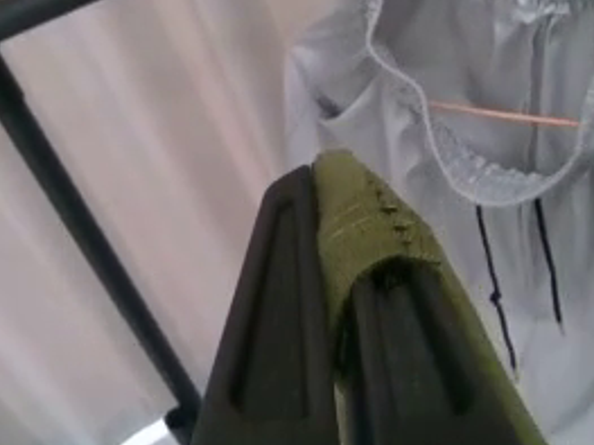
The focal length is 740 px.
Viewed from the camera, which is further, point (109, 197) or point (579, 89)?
point (109, 197)

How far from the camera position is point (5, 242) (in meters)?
1.216

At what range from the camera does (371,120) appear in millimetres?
582

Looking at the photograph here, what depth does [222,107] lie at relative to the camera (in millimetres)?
1189

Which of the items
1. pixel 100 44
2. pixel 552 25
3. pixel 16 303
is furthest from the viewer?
pixel 16 303

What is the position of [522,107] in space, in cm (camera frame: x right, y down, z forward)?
(15.8, -8.1, 52.2)

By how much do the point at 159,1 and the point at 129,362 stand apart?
0.706 meters

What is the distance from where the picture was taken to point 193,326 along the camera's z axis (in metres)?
1.423

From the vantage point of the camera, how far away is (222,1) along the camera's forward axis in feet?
3.566

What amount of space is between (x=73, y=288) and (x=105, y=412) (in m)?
0.331

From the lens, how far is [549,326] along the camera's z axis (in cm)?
62.3

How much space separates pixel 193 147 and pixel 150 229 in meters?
0.176

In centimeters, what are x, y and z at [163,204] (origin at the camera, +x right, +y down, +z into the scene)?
(-23.2, -3.0, 126.2)

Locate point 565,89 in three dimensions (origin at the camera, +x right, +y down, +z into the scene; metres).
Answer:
(0.173, -0.086, 0.482)

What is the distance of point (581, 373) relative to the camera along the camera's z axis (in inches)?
24.14

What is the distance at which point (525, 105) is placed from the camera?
52.1cm

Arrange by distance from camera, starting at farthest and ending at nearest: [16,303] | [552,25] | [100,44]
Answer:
[16,303]
[100,44]
[552,25]

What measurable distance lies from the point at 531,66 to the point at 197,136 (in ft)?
2.565

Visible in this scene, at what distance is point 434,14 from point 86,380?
1.133 meters

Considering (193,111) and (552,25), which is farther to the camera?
(193,111)

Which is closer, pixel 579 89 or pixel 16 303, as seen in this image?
pixel 579 89

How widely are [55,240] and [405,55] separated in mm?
852

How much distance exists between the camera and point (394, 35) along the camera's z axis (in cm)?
53.6
